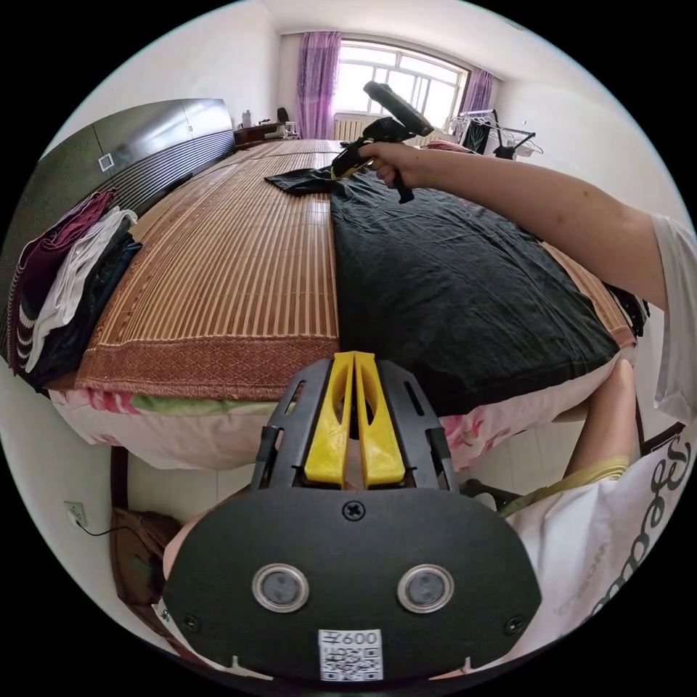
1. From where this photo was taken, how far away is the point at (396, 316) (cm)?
About 26.6 cm
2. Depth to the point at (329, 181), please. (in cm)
About 47.6 cm
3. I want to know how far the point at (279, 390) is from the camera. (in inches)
About 8.4 in
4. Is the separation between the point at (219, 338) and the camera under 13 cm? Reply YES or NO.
NO
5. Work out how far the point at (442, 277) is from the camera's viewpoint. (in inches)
About 12.3 in
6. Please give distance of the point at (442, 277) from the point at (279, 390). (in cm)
About 30.4 cm
